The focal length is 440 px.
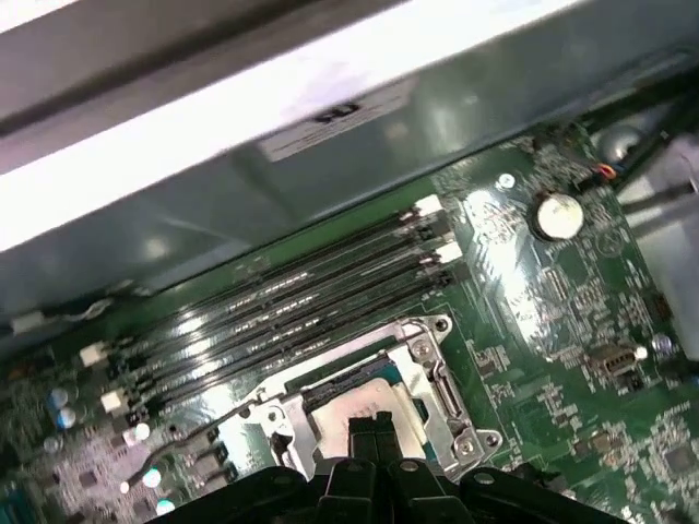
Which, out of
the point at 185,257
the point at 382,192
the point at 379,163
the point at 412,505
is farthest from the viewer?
the point at 382,192

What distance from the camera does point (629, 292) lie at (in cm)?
19.3

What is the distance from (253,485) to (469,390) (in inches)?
4.64

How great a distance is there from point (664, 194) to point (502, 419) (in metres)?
0.14

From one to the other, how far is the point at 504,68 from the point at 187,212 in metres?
0.08

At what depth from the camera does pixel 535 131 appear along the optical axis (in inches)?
7.56

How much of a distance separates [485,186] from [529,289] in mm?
50

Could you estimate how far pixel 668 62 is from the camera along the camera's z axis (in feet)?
0.59

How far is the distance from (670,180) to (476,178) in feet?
0.34

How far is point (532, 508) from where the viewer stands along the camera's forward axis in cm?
9.7

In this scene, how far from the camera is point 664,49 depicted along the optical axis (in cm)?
15.4

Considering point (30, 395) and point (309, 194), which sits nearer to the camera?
point (309, 194)

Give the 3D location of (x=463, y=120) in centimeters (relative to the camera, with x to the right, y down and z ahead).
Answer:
(3.4, -4.3, 12.6)

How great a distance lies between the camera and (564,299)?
19.2cm

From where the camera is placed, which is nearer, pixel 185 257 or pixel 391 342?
pixel 185 257

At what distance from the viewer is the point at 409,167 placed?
16.8cm

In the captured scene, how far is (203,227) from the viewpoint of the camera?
0.393 feet

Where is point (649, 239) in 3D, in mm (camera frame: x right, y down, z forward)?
(147, -13, 208)

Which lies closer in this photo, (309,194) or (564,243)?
(309,194)

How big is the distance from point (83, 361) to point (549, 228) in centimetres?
21.1

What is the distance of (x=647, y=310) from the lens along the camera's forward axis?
193mm

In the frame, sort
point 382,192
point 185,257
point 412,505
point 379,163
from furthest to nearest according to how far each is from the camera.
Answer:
point 382,192 → point 185,257 → point 379,163 → point 412,505

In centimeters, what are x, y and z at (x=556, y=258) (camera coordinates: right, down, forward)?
(9.3, -0.4, 19.2)
